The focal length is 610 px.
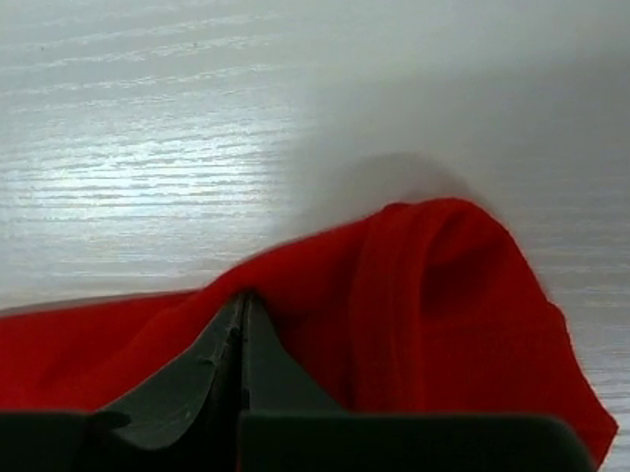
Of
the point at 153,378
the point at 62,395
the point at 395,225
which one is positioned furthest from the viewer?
the point at 62,395

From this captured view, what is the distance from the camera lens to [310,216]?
144 millimetres

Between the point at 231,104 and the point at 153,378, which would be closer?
the point at 153,378

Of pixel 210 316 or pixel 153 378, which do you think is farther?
pixel 210 316

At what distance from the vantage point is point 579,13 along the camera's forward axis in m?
0.128

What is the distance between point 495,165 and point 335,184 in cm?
3.6

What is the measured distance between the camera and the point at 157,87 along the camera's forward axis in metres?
0.140

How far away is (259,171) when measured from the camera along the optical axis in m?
0.143

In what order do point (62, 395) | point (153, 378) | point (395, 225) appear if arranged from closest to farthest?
1. point (153, 378)
2. point (395, 225)
3. point (62, 395)

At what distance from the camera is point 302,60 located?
135 mm

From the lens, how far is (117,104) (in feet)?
0.466

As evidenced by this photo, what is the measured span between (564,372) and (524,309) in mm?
17

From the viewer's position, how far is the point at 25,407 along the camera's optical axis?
0.156 m

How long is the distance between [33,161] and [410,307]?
0.099 m

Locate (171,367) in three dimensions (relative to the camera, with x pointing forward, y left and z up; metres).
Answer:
(0.097, 0.023, -0.021)

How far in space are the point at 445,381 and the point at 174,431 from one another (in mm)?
87

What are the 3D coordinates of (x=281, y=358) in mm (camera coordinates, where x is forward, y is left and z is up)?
(103, 6, -21)

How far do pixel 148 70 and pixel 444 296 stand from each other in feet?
0.282

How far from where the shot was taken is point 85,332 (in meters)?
0.151

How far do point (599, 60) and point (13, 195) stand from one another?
0.141m

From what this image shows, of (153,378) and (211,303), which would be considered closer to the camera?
(153,378)

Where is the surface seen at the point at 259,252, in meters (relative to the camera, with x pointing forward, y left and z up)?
(0.146, 0.014, -0.004)

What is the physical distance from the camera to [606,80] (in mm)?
130
